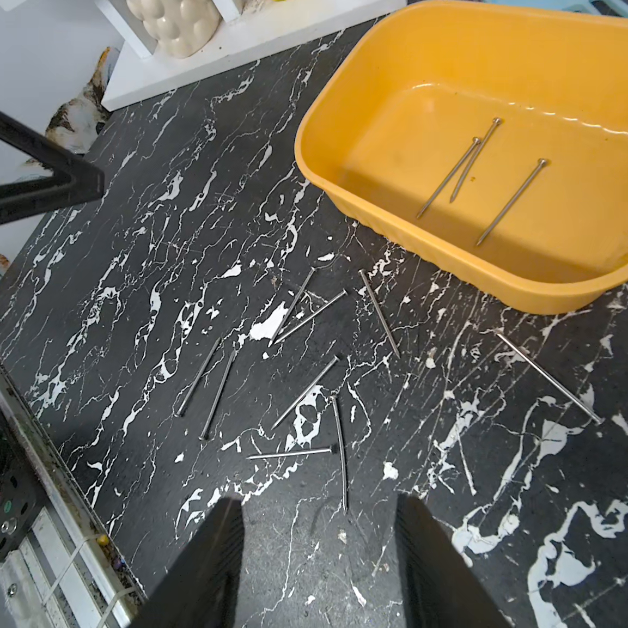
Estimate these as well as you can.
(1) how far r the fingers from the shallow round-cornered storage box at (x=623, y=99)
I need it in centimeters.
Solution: About 30.1 centimeters.
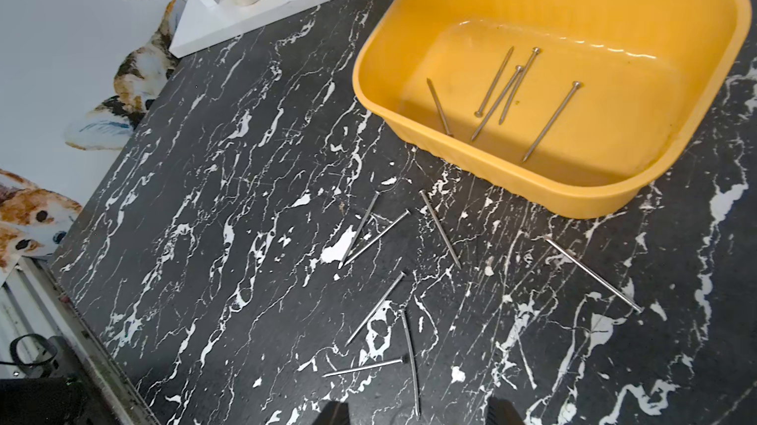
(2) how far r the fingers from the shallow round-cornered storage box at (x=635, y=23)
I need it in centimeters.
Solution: About 29.3 centimeters.
